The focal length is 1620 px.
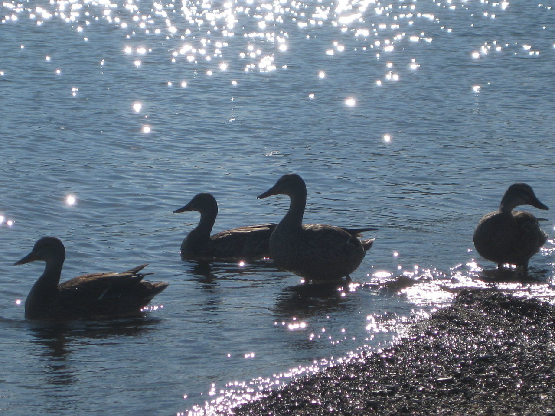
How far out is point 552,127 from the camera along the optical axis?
35.6 metres

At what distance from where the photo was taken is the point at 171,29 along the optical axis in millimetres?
61312

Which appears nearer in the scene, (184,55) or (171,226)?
(171,226)

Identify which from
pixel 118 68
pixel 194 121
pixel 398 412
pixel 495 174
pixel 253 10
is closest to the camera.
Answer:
pixel 398 412

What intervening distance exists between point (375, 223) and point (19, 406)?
1166 cm

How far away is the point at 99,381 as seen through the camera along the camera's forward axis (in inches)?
500

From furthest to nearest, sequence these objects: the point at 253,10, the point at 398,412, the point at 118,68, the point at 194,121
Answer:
the point at 253,10 > the point at 118,68 > the point at 194,121 > the point at 398,412

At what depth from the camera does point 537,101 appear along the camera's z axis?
134 ft

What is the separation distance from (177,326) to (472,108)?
987 inches

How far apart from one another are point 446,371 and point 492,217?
22.8 ft

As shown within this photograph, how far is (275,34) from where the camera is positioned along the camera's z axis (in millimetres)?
60281

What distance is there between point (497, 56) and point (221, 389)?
4220 cm

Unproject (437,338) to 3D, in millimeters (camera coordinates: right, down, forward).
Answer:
(1354, 1104, 13742)

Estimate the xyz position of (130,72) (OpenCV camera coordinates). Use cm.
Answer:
(-417, -385, 4609)

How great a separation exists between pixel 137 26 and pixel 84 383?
5031cm

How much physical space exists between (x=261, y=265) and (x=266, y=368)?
25.0ft

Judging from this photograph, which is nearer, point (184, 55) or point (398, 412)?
point (398, 412)

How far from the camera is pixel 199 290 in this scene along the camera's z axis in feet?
58.5

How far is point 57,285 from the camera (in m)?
16.7

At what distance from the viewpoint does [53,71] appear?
4434 cm

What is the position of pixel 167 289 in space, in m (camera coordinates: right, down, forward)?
(-1.22, 0.90, 18.03)

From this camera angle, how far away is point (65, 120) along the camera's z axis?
113 feet

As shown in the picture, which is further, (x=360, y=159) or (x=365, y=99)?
(x=365, y=99)
